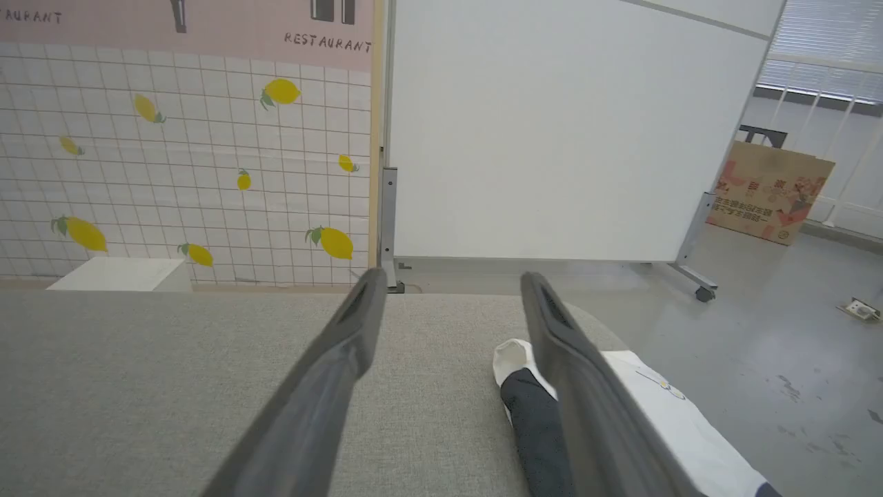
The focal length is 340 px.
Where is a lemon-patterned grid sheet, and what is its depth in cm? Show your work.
Pixel: (185, 156)
Opposite edges: (181, 257), (186, 53)
Size in pixels = √((186 - 181)² + (257 - 53)²) = 204 px
True size ≈ 46.6 cm
Depth = focal length × true size / size in pixels = 340 × 46.6 / 204 = 77.7 cm
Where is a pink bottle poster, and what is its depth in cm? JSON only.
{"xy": [301, 32], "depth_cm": 66.8}
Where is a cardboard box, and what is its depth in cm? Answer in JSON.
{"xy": [770, 181], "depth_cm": 181.7}
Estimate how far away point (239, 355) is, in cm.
29.2
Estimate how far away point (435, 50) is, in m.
0.864
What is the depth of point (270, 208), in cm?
80.8
